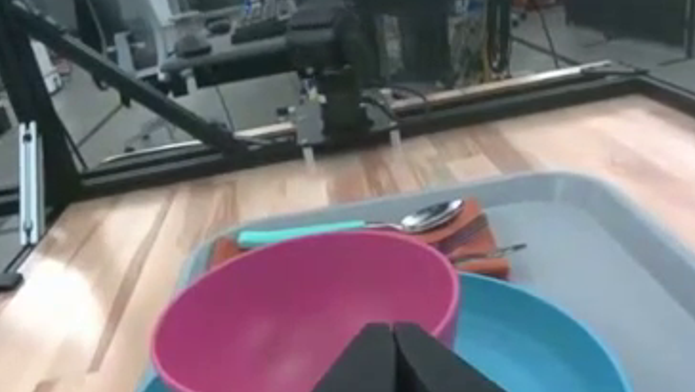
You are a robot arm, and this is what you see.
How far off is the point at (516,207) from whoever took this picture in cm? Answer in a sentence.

The point at (516,207) sits 54.1 cm from the camera.

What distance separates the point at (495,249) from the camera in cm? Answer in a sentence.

The depth of the point at (495,249) is 45.6 cm.

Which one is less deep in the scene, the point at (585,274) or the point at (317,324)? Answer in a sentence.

Looking at the point at (585,274) and the point at (317,324), what sits nearer the lens is the point at (317,324).

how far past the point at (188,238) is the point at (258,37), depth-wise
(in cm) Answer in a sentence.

The front-to-back separation from the point at (188,238) back to the point at (258,37) is 70.0 cm.

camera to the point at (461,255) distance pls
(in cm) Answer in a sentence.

The range from the camera to the point at (461,255) is 45.0 cm.

